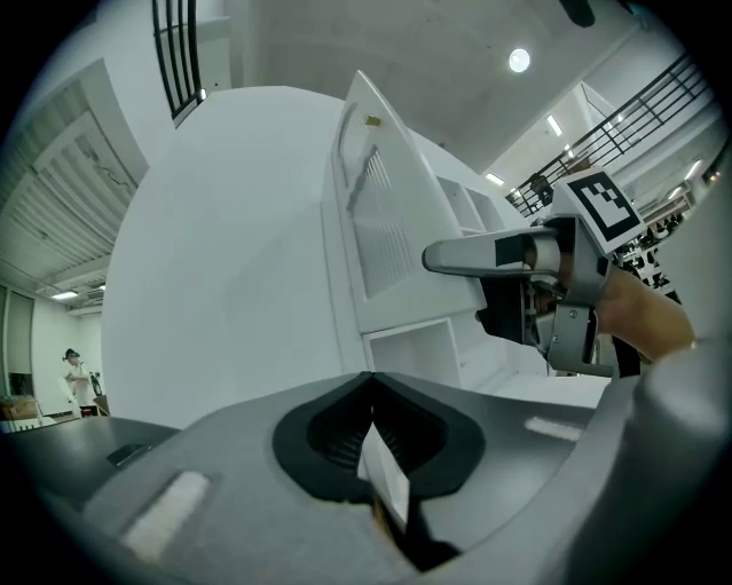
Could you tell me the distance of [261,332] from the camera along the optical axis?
52.6 centimetres

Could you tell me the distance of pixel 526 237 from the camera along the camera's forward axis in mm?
95

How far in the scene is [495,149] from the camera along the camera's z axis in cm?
324.5

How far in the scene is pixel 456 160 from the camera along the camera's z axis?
4.525ft

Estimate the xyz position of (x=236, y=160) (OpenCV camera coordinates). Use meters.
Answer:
(-0.678, -0.686, 0.643)

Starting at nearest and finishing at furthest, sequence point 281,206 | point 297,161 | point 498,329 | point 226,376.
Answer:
point 498,329
point 226,376
point 281,206
point 297,161

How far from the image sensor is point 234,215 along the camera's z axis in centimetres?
58.6

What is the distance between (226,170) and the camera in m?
0.615

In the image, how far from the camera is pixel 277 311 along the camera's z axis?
562 millimetres

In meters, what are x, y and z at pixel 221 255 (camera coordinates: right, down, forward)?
(-0.545, -0.137, 0.537)

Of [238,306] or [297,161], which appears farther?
[297,161]

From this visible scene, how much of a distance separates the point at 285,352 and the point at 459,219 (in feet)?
3.256

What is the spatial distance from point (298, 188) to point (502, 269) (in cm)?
88.1

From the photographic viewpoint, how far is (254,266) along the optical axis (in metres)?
0.572

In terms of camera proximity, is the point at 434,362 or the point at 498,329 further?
the point at 434,362

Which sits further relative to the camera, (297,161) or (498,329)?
(297,161)

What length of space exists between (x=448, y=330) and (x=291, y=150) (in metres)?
1.161

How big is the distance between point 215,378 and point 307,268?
510mm

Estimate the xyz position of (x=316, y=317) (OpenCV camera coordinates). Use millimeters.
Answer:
(-175, 90, 601)

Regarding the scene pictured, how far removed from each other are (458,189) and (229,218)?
1103mm

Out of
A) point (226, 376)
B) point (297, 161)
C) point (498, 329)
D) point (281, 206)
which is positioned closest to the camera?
point (498, 329)

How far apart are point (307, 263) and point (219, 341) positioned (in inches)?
16.61

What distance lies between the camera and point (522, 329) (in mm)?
130
